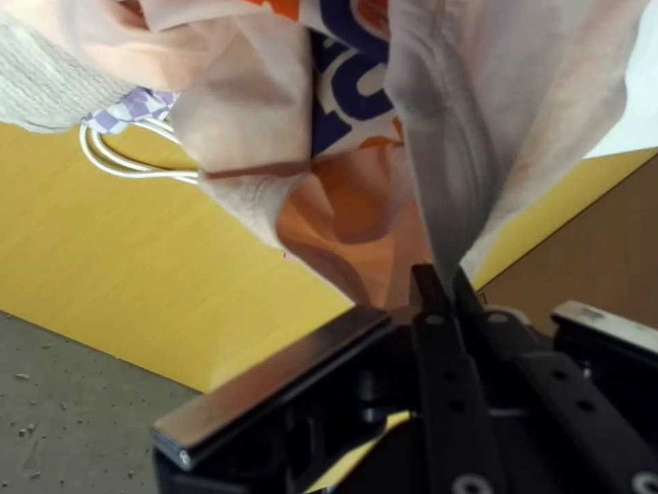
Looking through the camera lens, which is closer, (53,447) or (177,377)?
(53,447)

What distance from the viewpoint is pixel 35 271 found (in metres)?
0.599

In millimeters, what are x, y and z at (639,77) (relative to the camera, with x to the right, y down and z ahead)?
(164, -89, 257)

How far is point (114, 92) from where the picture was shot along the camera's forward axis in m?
0.385

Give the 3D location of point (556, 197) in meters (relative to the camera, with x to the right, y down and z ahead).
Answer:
(0.250, -0.054, 0.540)

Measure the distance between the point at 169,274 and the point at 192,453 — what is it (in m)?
0.550

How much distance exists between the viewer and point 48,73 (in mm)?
344

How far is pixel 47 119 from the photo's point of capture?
37.1 cm

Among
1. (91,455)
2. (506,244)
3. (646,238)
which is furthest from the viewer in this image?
(91,455)

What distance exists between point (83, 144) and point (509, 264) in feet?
1.592

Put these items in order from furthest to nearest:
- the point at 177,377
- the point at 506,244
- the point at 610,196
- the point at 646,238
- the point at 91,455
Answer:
the point at 177,377 → the point at 91,455 → the point at 506,244 → the point at 610,196 → the point at 646,238

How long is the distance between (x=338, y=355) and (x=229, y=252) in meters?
0.485

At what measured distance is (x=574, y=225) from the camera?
1.826 feet

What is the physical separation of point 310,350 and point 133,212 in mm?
469

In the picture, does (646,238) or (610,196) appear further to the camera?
(610,196)

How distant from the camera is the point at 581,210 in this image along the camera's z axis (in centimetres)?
55.4

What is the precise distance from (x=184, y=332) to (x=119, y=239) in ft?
0.607

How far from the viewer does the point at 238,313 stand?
670 millimetres

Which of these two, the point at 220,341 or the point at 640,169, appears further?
the point at 220,341

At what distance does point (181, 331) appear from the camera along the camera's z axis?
0.695 metres

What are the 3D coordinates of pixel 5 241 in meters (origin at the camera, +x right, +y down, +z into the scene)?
(-0.350, -0.006, 0.563)

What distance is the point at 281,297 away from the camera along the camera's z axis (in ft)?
2.127

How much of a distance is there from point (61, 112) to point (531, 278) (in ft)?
1.637
